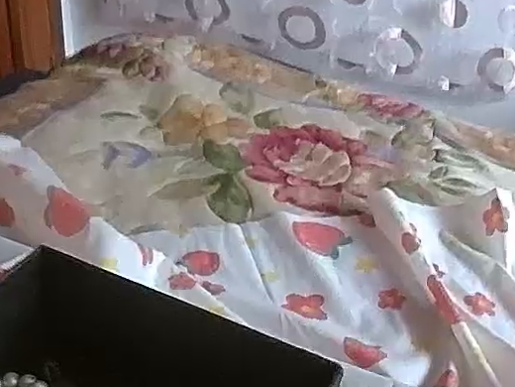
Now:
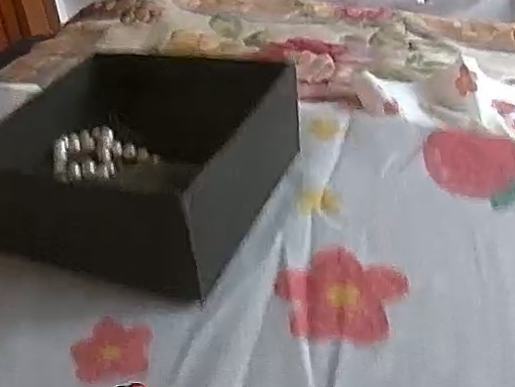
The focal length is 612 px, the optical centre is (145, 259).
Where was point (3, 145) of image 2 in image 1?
out of view
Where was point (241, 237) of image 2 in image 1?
out of view
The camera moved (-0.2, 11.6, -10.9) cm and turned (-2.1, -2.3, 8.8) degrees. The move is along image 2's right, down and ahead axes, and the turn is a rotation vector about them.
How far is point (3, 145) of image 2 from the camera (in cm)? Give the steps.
In image 1: out of view, so can't triangulate
Depth ~ 30.1 cm
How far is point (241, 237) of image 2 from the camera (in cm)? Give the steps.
In image 1: out of view, so can't triangulate
Depth ~ 27.2 cm
